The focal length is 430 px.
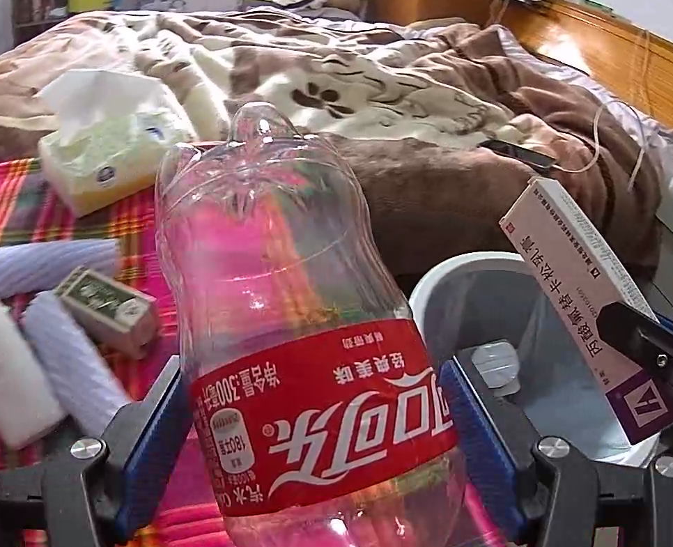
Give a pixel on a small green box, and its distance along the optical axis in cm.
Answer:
[111,304], 23.7 cm

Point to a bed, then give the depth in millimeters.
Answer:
(397, 95), 839 millimeters

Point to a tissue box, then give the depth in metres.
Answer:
(111, 158), 0.334 metres

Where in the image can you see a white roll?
(0, 367)

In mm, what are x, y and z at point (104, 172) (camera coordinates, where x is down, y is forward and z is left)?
(-86, 328, 202)

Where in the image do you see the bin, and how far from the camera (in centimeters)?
[439, 283], 35.1 centimeters

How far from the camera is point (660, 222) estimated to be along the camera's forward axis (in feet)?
2.572

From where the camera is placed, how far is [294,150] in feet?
0.401

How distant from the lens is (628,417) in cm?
15.3

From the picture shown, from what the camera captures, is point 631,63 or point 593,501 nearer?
point 593,501

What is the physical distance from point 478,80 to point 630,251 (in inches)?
25.79

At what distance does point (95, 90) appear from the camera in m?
0.328

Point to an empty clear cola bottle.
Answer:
(299, 318)

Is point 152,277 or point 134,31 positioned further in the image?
point 134,31

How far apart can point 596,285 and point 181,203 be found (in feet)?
0.554

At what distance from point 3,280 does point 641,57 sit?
1.706m

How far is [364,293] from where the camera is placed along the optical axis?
104mm

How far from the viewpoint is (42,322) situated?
8.39 inches

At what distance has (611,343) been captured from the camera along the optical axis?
15.3cm

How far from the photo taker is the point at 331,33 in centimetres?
138.0

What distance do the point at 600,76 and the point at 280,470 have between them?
172.5 cm

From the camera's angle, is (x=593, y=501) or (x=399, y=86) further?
(x=399, y=86)

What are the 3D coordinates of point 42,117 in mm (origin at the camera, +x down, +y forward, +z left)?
(-255, 558, 491)
